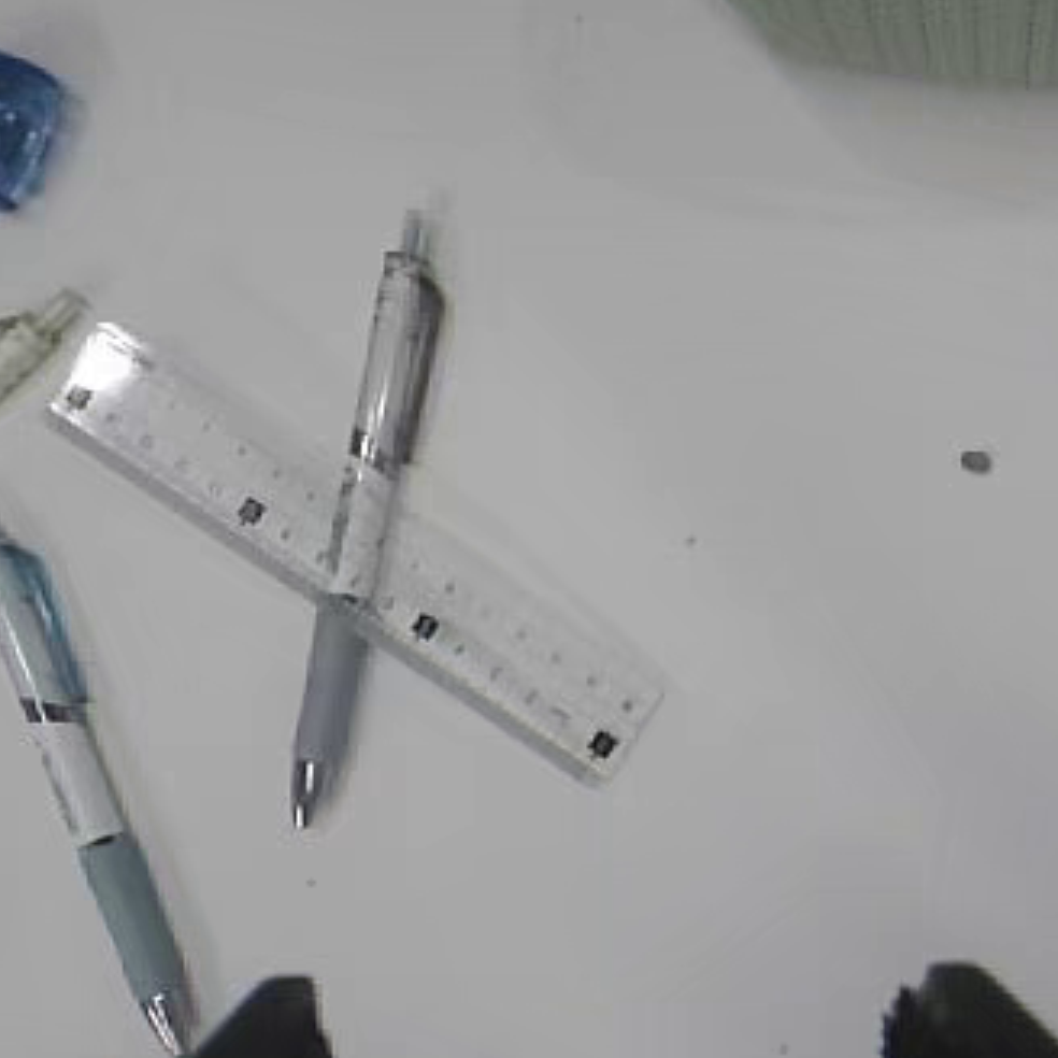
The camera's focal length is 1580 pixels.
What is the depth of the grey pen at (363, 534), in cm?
38.1
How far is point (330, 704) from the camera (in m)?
0.37
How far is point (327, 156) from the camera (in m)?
0.39
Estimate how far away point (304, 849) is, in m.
0.38
